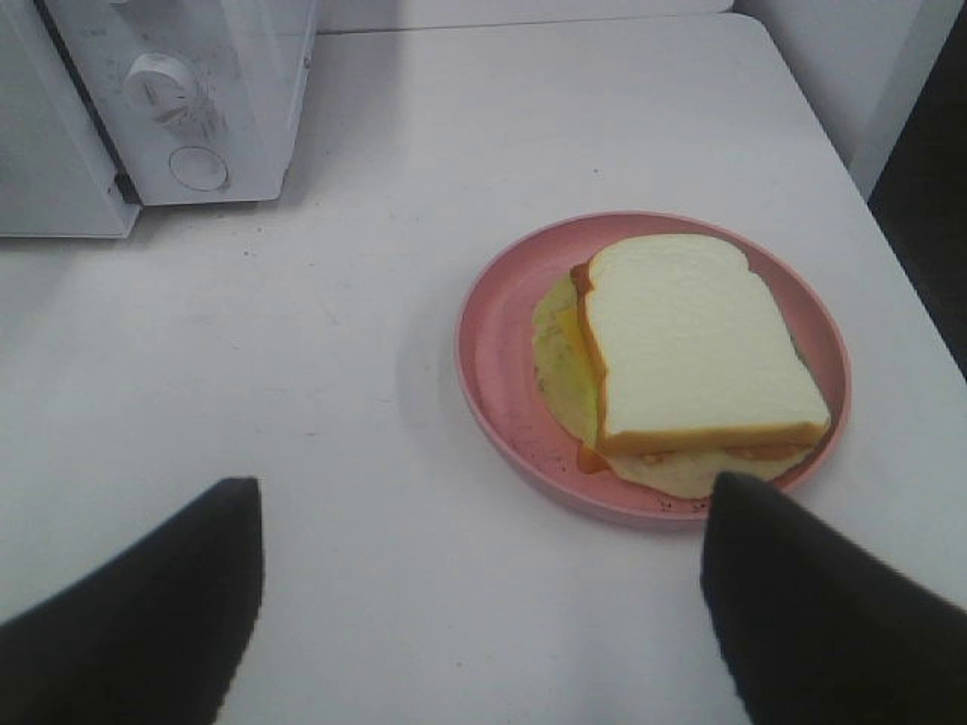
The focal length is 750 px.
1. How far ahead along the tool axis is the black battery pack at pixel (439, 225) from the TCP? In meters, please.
not visible
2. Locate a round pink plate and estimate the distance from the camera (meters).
(493, 379), 0.426 m
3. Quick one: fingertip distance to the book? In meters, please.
no book in this image
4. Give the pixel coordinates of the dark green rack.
no dark green rack visible
